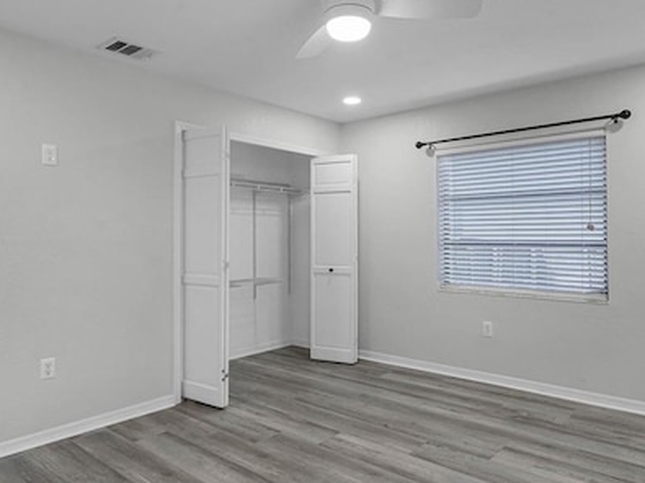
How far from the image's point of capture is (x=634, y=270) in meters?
3.64

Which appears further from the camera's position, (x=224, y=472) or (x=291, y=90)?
(x=291, y=90)

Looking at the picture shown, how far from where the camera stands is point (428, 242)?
473 centimetres

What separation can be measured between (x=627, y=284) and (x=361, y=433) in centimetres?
226

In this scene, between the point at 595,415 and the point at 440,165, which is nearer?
the point at 595,415

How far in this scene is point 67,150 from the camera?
128 inches

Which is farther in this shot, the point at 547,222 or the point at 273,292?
the point at 273,292

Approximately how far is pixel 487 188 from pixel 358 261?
152 cm

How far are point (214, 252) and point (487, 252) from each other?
7.92 feet

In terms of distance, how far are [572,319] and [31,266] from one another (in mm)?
3917

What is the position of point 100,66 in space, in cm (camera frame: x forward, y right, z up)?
(341, -155, 123)

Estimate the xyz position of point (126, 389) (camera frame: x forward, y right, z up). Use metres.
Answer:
(3.56, -1.41, -1.06)

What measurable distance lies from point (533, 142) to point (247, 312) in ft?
10.9

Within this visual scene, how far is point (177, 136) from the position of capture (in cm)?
384

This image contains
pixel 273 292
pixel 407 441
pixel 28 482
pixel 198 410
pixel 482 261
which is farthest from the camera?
pixel 273 292

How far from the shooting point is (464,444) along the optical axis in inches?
121

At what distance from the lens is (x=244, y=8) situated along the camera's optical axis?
2710mm

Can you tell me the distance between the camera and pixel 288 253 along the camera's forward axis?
5.85 m

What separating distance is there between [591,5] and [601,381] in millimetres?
2687

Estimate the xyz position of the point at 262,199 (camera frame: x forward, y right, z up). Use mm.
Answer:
(5545, -682, 473)

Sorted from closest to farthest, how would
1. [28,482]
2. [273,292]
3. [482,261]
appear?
[28,482], [482,261], [273,292]

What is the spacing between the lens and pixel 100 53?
11.0 feet

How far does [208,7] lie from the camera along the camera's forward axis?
8.84ft
